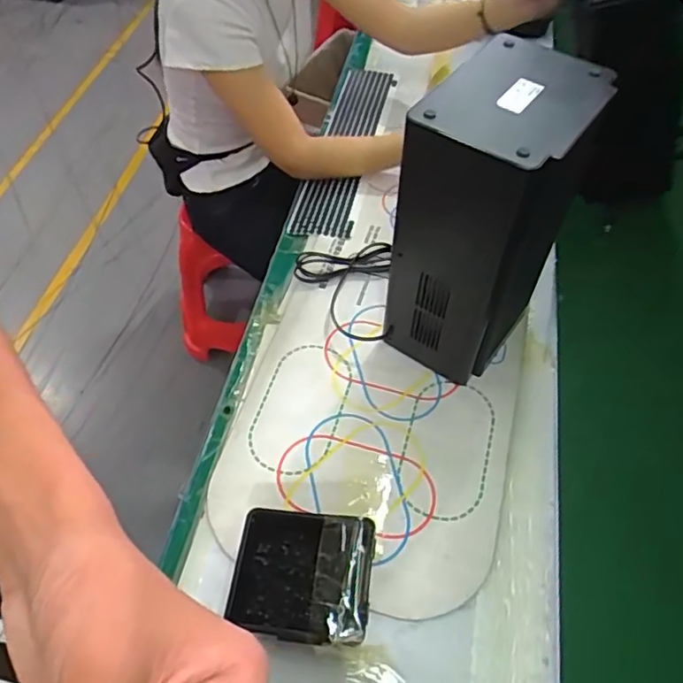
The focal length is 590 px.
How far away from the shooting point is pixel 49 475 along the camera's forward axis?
0.243 meters

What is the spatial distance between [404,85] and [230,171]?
0.398 meters

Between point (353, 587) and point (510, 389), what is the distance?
1.112ft

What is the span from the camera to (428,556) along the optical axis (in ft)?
2.160

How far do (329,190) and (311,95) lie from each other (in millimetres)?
873

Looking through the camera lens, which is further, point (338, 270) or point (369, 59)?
point (369, 59)

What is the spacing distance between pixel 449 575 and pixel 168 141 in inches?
38.84

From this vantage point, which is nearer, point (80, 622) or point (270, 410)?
point (80, 622)

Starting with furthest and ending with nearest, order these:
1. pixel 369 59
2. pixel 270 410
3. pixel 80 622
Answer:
pixel 369 59 > pixel 270 410 > pixel 80 622

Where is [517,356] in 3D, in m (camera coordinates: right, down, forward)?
(0.244, 0.021, 0.820)

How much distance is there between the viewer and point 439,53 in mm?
1072

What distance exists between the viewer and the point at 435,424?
2.482 feet

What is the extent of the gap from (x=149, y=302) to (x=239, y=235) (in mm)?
729

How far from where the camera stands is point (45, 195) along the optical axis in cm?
204.0

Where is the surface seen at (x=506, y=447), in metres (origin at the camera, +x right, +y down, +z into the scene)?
(0.204, 0.131, 0.731)

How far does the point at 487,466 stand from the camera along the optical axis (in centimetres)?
72.0

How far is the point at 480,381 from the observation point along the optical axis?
0.789 metres

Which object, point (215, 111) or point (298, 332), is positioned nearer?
point (298, 332)

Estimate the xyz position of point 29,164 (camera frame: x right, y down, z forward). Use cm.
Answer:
(-109.6, -62.4, 207.8)

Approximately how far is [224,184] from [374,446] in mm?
698

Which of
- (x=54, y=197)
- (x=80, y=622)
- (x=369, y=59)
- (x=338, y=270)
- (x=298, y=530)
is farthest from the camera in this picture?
(x=54, y=197)

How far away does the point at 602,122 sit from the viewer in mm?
551

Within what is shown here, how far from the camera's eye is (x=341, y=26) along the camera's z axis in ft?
5.713
